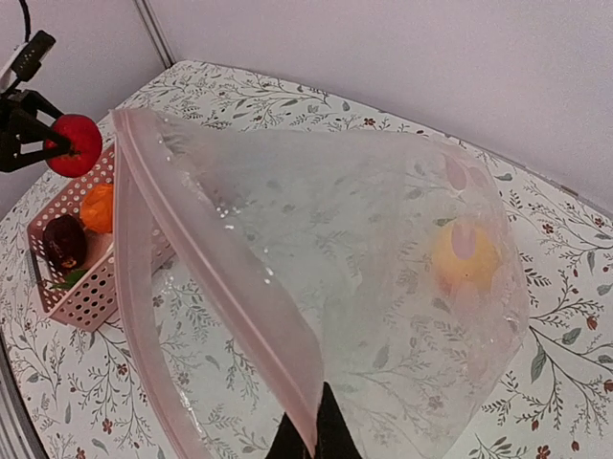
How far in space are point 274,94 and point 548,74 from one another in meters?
0.451

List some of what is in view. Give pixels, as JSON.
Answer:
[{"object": "large clear crinkly zip-top bag", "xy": [365, 221]}, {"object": "pale pink zipper strip", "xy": [225, 277]}]

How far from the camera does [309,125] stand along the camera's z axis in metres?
0.492

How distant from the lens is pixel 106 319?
1.170 ft

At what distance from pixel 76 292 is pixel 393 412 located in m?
0.348

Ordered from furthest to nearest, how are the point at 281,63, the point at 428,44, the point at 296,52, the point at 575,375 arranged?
the point at 281,63
the point at 296,52
the point at 428,44
the point at 575,375

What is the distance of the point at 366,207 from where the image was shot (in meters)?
0.385

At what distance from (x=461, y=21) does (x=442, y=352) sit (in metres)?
0.374

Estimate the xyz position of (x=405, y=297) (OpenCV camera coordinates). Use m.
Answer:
(0.099, 0.071, 0.315)

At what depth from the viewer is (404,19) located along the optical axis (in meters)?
0.357

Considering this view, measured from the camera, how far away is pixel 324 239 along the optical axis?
36.9cm

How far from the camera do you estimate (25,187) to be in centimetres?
60.2

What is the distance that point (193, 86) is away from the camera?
2.135 feet

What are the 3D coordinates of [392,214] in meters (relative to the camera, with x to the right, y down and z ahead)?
(0.099, -0.015, 0.374)

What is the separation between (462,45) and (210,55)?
58.1cm

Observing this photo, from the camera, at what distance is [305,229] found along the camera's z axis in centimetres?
37.8

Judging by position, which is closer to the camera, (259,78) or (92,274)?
(92,274)

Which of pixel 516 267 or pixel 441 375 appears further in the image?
pixel 516 267
